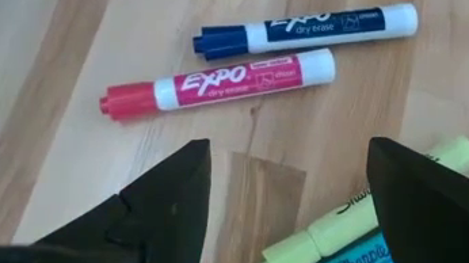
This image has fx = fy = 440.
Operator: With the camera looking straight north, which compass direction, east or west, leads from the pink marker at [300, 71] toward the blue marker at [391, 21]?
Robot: east
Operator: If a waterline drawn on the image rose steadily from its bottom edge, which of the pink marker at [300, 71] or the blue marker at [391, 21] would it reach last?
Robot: the blue marker
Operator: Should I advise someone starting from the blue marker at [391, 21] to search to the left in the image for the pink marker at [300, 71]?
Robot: yes
